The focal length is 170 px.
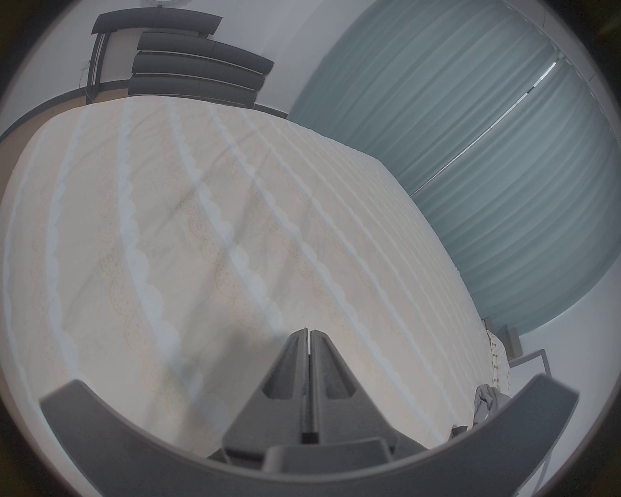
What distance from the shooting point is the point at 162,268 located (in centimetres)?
9.9

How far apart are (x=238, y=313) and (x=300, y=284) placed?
67 millimetres

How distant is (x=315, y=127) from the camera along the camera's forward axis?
1.566 m

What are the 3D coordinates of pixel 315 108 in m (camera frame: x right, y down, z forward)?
(0.054, -1.517, 1.503)

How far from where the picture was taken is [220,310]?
111 millimetres

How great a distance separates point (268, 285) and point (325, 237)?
0.363 feet

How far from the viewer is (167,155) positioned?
0.472 feet

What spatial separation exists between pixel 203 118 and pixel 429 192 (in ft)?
4.695

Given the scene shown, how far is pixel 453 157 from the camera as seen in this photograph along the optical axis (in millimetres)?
905

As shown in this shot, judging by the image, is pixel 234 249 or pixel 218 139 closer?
pixel 234 249

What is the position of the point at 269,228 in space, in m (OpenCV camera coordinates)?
(-0.044, -0.022, 0.178)

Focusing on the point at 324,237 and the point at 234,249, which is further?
the point at 324,237

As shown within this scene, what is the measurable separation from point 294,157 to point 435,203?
128.1 centimetres

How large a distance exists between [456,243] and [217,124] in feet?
5.116

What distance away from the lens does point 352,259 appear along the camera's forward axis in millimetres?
233

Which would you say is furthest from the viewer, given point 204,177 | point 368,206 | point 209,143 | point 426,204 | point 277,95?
point 277,95

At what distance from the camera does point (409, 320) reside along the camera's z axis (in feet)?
0.793

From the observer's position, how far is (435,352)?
24.5 cm

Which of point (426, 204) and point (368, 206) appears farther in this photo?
point (426, 204)

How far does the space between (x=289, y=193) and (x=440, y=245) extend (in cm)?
97.7

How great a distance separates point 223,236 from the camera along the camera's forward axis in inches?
5.58

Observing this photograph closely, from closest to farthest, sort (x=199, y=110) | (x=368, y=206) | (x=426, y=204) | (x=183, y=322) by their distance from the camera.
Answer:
(x=183, y=322), (x=199, y=110), (x=368, y=206), (x=426, y=204)

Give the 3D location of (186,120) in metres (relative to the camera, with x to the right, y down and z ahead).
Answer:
(-0.196, -0.201, 0.186)
